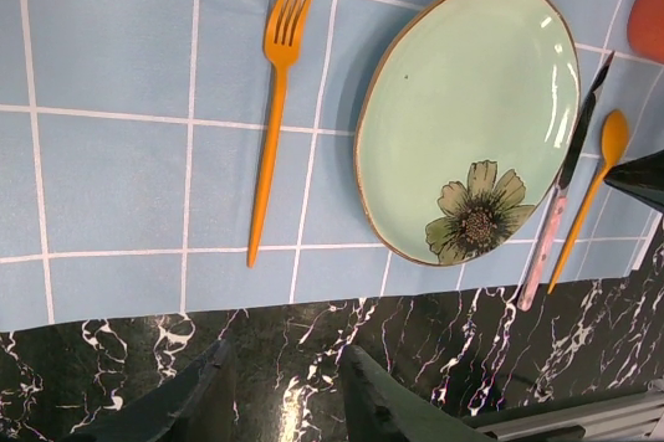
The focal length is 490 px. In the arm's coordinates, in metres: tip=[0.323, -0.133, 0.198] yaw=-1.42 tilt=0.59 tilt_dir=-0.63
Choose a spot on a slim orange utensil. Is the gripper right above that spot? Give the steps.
Slim orange utensil: at (289, 14)
Going straight down, the gripper lands at: (165, 198)
Error right in the picture ≈ 0.079 m
Error up in the picture ≈ 0.102 m
Picture right, in the arm's axes = (cos(yaw), sin(yaw)) = (cos(-1.42), sin(-1.42)) = (0.150, -0.989)
Picture up, in the arm's axes = (-sin(yaw), cos(yaw)) = (0.989, 0.150)
Move = error right × picture right + error up × picture up = 0.079 × (0.150, -0.989) + 0.102 × (0.989, 0.150) = (0.113, -0.063) m
Goal = tip + move = (0.323, -0.133) + (0.113, -0.063) = (0.436, -0.196) m
Length of the move = √(0.113² + (-0.063)²) = 0.129 m
Lined up (within 0.02 m)? 0.129 ≥ 0.02, so no
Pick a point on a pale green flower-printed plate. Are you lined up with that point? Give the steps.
Pale green flower-printed plate: at (469, 116)
Going straight down, the gripper lands at: (165, 198)
Error right in the picture ≈ 0.223 m
Error up in the picture ≈ 0.043 m
Picture right, in the arm's axes = (cos(yaw), sin(yaw)) = (cos(-1.42), sin(-1.42)) = (0.150, -0.989)
Picture up, in the arm's axes = (-sin(yaw), cos(yaw)) = (0.989, 0.150)
Move = error right × picture right + error up × picture up = 0.223 × (0.150, -0.989) + 0.043 × (0.989, 0.150) = (0.076, -0.214) m
Goal = tip + move = (0.323, -0.133) + (0.076, -0.214) = (0.399, -0.347) m
Length of the move = √(0.076² + (-0.214)²) = 0.227 m
Lined up (within 0.02 m)? 0.227 ≥ 0.02, so no
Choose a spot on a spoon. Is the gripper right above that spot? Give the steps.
Spoon: at (614, 128)
Going straight down, the gripper lands at: (165, 198)
Error right in the picture ≈ 0.397 m
Error up in the picture ≈ 0.027 m
Picture right, in the arm's axes = (cos(yaw), sin(yaw)) = (cos(-1.42), sin(-1.42)) = (0.150, -0.989)
Picture up, in the arm's axes = (-sin(yaw), cos(yaw)) = (0.989, 0.150)
Move = error right × picture right + error up × picture up = 0.397 × (0.150, -0.989) + 0.027 × (0.989, 0.150) = (0.086, -0.389) m
Goal = tip + move = (0.323, -0.133) + (0.086, -0.389) = (0.409, -0.522) m
Length of the move = √(0.086² + (-0.389)²) = 0.398 m
Lined up (within 0.02 m)? 0.398 ≥ 0.02, so no
